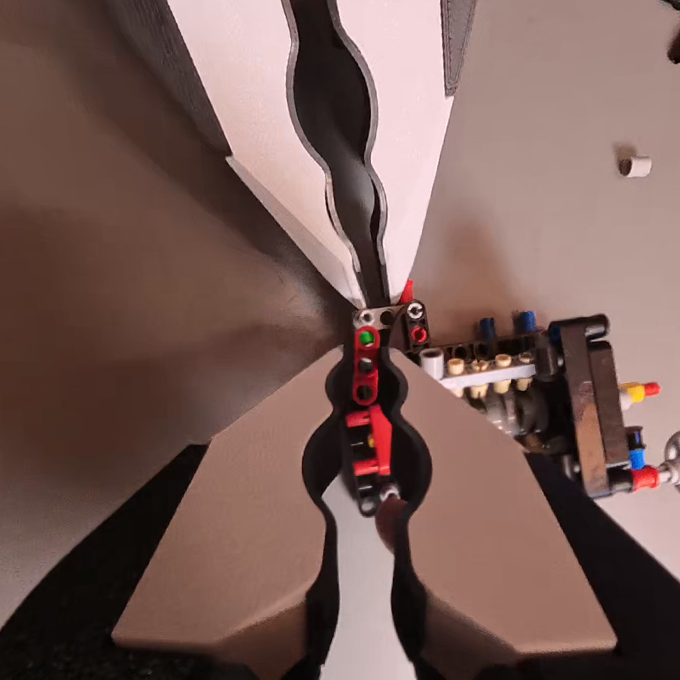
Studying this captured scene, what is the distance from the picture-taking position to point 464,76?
0.210 m

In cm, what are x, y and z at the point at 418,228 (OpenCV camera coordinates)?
(2.5, -3.2, 16.3)

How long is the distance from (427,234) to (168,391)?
0.372 ft

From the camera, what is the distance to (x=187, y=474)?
0.089 meters

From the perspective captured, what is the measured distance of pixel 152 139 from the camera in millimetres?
202

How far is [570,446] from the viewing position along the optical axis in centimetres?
15.2

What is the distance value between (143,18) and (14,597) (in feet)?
0.606

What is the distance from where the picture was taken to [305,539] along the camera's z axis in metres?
0.074

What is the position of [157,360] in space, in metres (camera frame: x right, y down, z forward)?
(-0.065, 0.010, 0.192)

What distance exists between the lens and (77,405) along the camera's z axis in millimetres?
189

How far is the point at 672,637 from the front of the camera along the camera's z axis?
0.058 m

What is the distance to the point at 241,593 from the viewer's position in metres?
0.066

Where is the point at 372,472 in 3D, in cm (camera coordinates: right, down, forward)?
(1.1, 4.4, 16.1)

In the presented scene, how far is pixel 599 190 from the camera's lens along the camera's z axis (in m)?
0.207

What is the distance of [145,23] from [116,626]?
0.129 m
